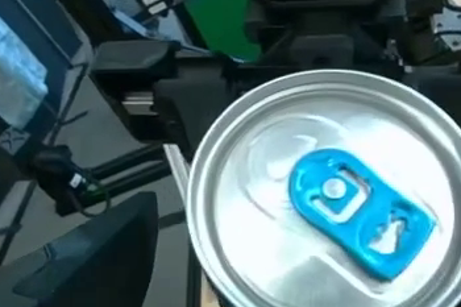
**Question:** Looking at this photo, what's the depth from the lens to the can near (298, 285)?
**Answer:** ~7 cm

